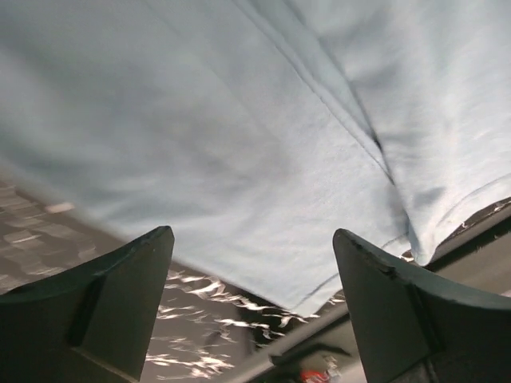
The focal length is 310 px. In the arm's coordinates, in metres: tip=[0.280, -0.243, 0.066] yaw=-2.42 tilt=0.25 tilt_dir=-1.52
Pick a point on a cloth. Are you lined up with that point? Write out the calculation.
Cloth: at (258, 127)
Going straight down, the gripper lands at: (241, 178)
Error right in the image ≈ 0.009 m
Error up in the image ≈ 0.033 m
Image right, in the arm's axes = (cos(yaw), sin(yaw)) = (cos(-2.42), sin(-2.42)) = (-0.751, -0.661)
Image up, in the arm's axes = (-sin(yaw), cos(yaw)) = (0.661, -0.751)
Move = error right × image right + error up × image up = 0.009 × (-0.751, -0.661) + 0.033 × (0.661, -0.751) = (0.015, -0.031) m
Target = tip + move = (0.280, -0.243) + (0.015, -0.031) = (0.295, -0.274) m
Length of the move = √(0.015² + (-0.031)²) = 0.034 m
Lined up (within 0.02 m)? 0.034 ≥ 0.02, so no
